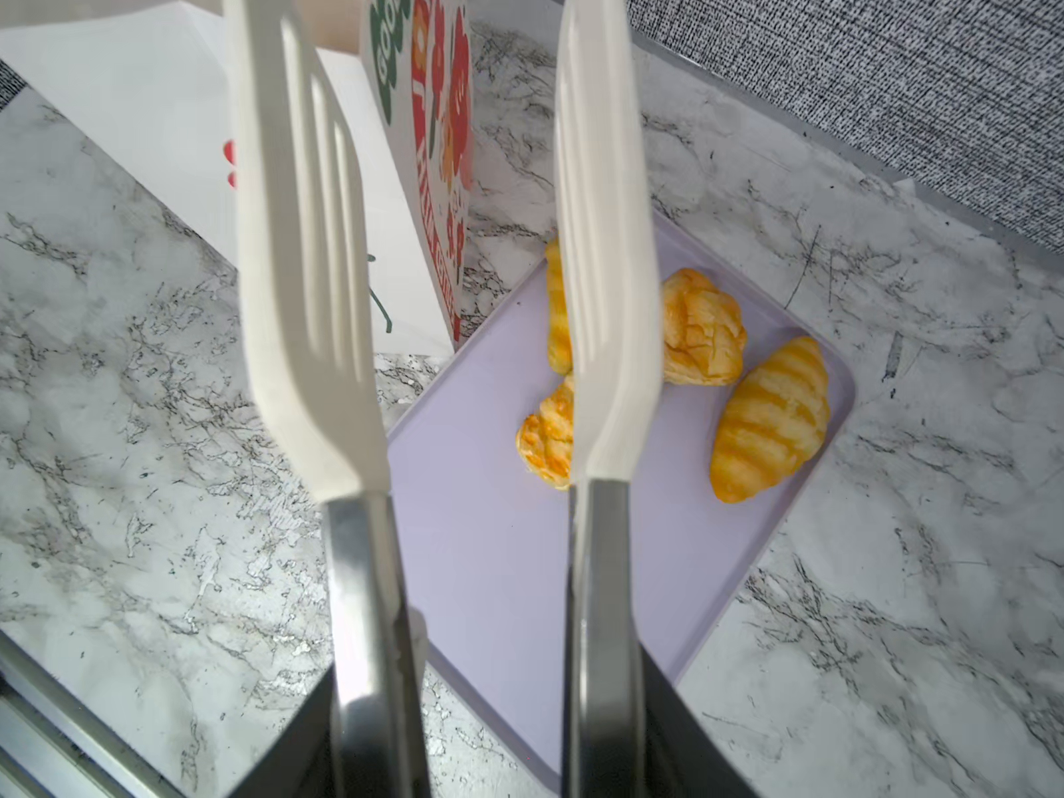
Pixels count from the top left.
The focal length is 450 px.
Prompt: Could you tell me how long the squeezed croissant @ (775, 419) is in the real world? Roughly is fine.
Response: 11 cm

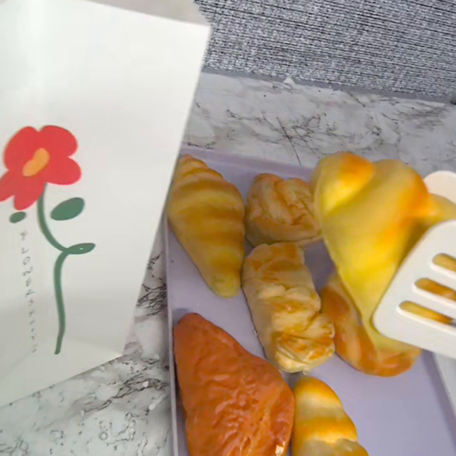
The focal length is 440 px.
Prompt: Could you tell me how long the croissant @ (204, 201) is in the real world? Roughly is fine.
Response: 11 cm

